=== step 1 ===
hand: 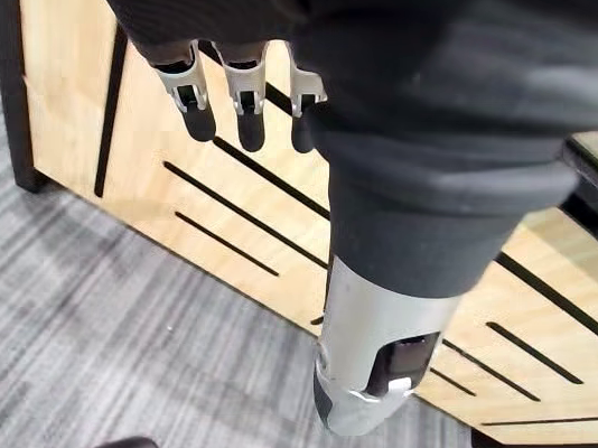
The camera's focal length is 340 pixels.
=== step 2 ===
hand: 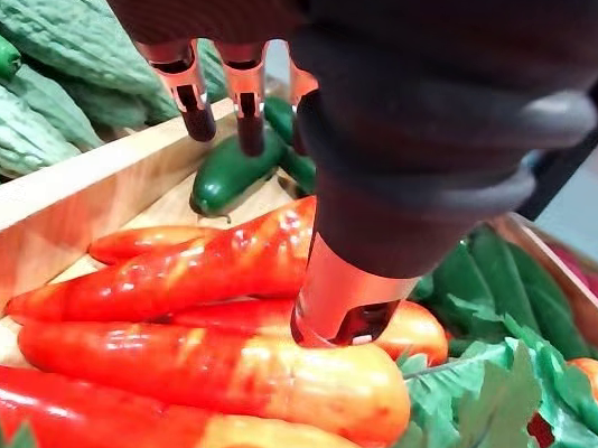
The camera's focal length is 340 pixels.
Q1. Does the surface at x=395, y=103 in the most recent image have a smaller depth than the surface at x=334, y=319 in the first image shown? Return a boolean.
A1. True

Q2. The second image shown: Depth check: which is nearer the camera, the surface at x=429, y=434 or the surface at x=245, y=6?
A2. The surface at x=245, y=6

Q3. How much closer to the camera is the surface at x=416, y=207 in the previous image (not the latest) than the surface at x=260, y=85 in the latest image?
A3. 0.096m

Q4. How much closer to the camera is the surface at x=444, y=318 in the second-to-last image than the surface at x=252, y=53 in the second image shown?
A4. 0.047m

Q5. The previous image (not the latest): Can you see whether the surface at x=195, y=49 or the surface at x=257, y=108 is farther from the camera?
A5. The surface at x=257, y=108

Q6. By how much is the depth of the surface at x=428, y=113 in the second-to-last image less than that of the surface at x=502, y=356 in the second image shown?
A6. 0.119m

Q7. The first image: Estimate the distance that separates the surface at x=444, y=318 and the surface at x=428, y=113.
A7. Around 0.044m

